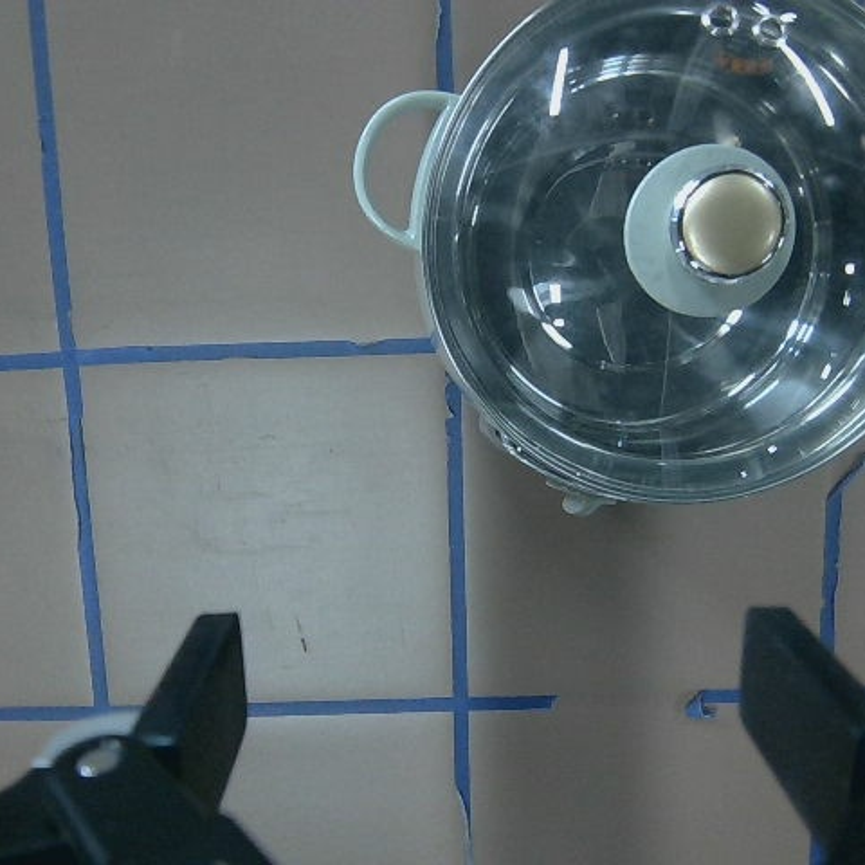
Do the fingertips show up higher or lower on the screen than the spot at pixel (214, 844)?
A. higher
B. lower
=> A
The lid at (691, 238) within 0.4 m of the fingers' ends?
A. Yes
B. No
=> A
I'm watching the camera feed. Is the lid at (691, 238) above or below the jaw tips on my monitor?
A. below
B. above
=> B
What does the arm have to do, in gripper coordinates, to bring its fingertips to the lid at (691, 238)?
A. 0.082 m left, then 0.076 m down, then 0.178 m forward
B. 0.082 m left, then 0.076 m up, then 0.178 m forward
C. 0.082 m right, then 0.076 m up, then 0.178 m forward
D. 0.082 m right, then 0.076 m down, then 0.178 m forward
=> C
